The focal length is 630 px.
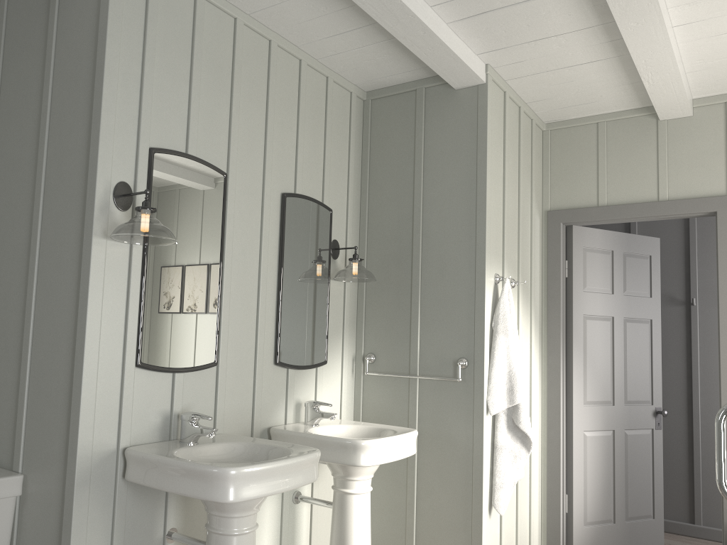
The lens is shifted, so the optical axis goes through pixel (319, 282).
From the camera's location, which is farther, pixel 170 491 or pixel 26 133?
pixel 26 133

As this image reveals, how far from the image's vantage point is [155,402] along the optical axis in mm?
2400

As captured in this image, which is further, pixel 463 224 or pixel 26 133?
pixel 463 224

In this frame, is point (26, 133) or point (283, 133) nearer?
point (26, 133)

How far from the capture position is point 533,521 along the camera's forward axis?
372 cm

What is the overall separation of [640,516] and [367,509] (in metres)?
2.27

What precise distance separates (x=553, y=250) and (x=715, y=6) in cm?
166

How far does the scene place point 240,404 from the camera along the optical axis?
9.14 feet

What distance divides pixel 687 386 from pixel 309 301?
3.20 meters

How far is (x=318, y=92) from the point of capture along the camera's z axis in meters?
3.34

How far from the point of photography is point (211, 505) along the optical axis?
2180mm

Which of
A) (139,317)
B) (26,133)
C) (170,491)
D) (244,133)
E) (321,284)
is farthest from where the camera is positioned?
(321,284)

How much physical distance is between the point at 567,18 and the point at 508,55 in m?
0.41

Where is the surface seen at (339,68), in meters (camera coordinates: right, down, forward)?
(0.11, -1.16, 3.40)

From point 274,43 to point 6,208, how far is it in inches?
56.6

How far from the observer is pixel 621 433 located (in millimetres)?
4049

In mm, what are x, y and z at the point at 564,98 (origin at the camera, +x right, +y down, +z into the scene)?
(1448, -1082, 3703)

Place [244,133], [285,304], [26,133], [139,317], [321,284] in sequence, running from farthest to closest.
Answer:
1. [321,284]
2. [285,304]
3. [244,133]
4. [26,133]
5. [139,317]

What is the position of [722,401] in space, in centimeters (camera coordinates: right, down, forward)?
(218, 64, 340)

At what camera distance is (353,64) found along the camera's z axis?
3340 millimetres

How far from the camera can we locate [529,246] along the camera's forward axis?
12.5 ft

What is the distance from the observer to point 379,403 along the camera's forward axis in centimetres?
348

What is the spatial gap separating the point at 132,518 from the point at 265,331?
1.00m
